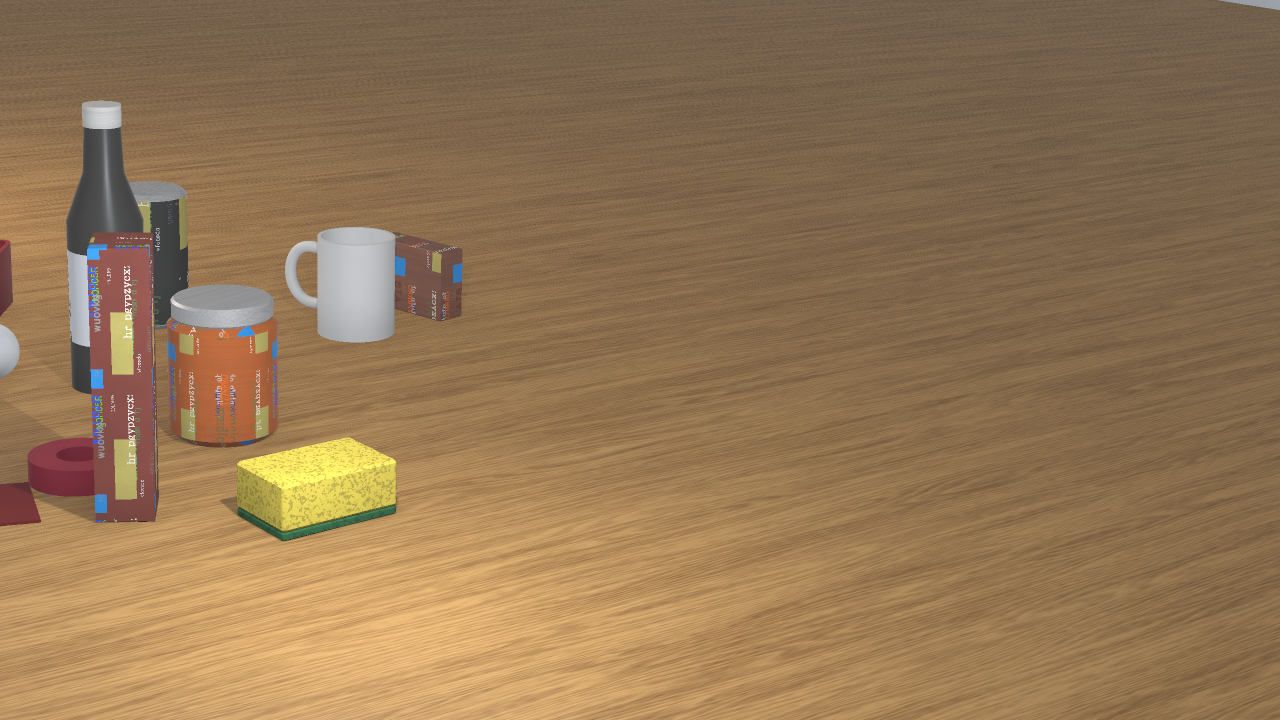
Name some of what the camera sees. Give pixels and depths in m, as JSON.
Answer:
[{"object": "box", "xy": [123, 376], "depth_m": 1.420}]

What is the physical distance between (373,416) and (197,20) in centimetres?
214.8

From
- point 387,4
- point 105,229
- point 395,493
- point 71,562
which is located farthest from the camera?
point 387,4

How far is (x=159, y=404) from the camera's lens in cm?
169.3

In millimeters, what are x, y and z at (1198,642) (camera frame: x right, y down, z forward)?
(352, 178, 1339)

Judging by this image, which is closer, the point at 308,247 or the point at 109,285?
the point at 109,285

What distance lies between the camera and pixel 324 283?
6.150ft

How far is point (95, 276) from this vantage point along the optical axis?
1.398 metres

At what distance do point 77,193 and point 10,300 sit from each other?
1.002 feet

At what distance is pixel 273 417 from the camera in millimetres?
1622

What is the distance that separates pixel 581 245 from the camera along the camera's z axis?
2255mm

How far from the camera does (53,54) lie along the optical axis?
3.265 meters

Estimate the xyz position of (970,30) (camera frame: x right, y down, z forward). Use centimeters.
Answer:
(61.9, -61.7, 397.6)

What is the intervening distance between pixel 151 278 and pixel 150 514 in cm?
16.3

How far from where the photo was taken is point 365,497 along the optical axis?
146.7cm

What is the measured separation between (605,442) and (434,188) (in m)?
0.900

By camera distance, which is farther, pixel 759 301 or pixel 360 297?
pixel 759 301

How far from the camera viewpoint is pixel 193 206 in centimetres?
234.6
